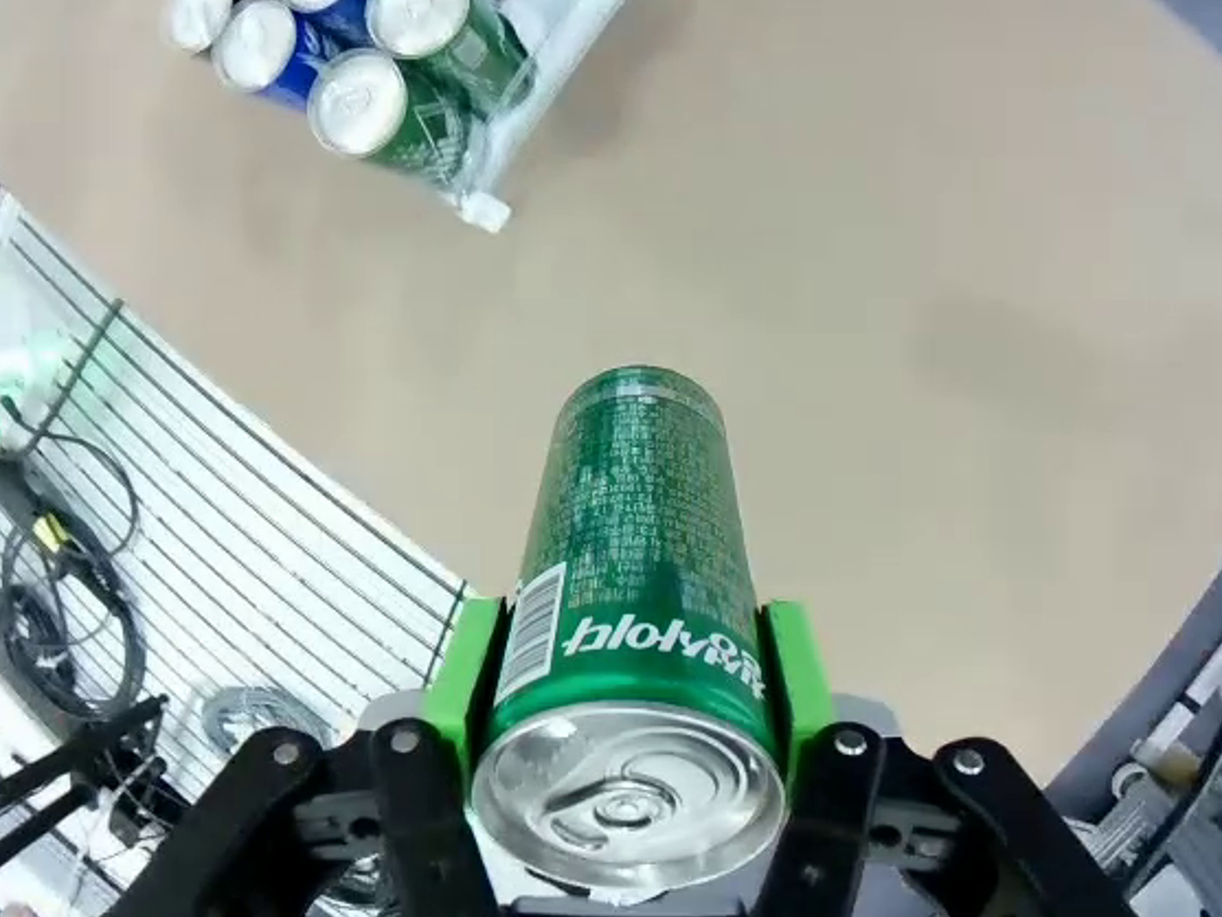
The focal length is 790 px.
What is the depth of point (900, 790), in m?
0.096
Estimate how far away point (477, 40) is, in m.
0.346
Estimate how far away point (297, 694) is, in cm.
70.4
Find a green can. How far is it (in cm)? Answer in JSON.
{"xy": [628, 766], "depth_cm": 10.7}
